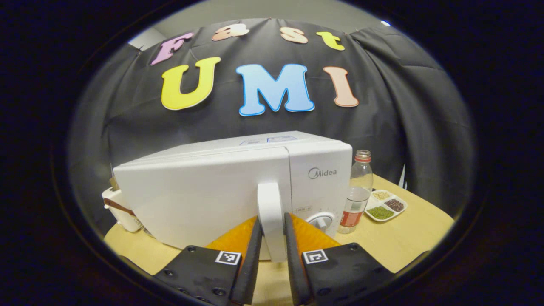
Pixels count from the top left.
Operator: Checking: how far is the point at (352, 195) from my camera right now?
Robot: It's roughly 23.1 cm from the lens.
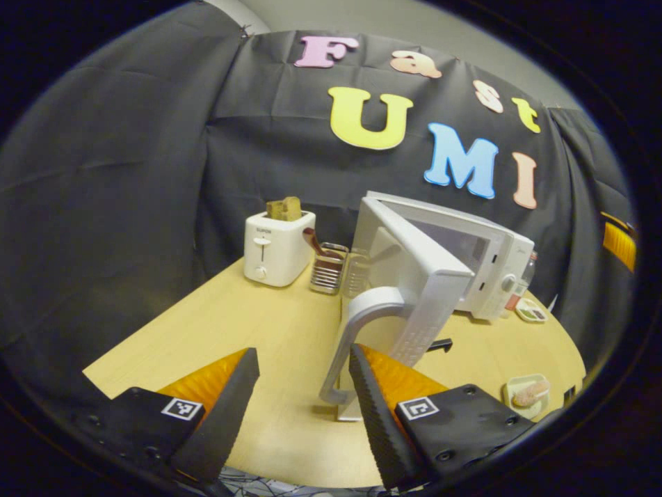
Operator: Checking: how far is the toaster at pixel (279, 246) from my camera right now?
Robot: It's roughly 50.2 cm from the lens.
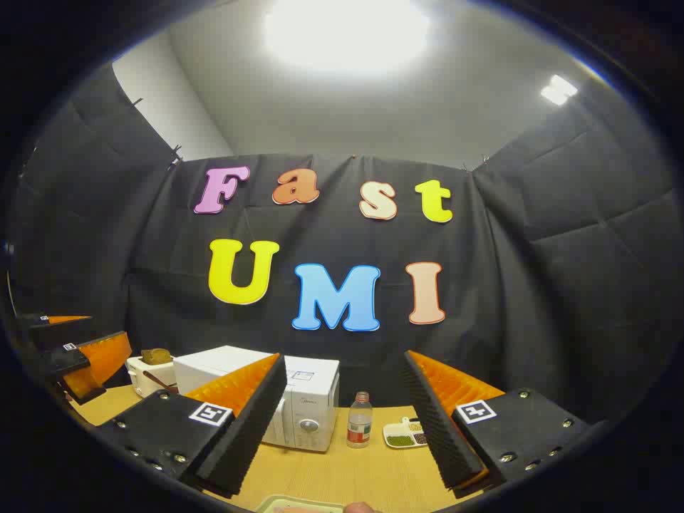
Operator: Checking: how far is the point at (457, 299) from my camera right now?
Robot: It's roughly 85.0 cm from the lens.
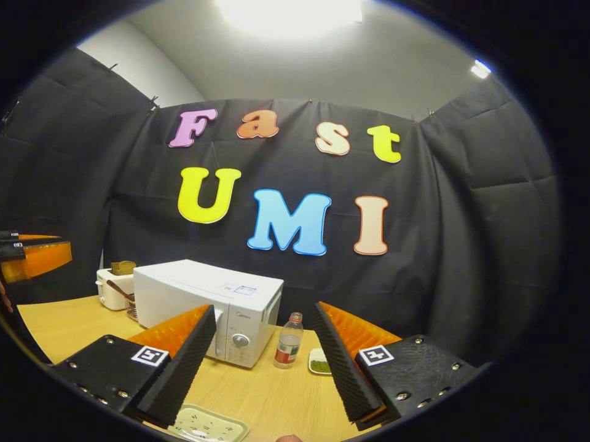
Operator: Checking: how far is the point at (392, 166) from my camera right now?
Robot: It's roughly 84.1 cm from the lens.
